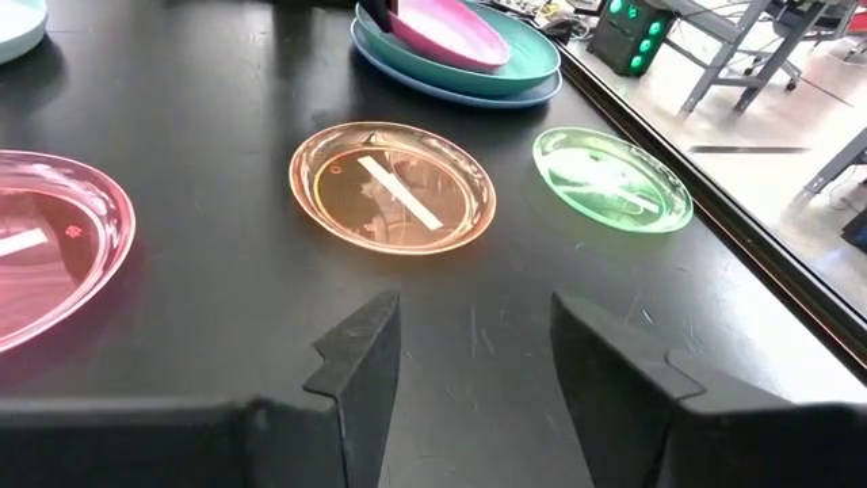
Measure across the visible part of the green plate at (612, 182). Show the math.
Real size ≈ 15.6 cm
Opposite edges: (533, 148), (691, 215)
Size in pixels = √((691 − 533)² + (215 − 148)²) = 172 px
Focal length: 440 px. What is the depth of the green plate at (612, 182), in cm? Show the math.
Depth = focal length × real size / size in pixels = 440 × 15.6 / 172 = 39.9 cm
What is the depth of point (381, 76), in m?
0.477
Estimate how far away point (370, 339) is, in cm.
7.6
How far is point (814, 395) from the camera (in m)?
0.291
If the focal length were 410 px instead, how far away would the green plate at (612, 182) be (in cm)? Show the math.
Depth = focal length × real size / size in pixels = 410 × 15.6 / 172 = 37.2 cm
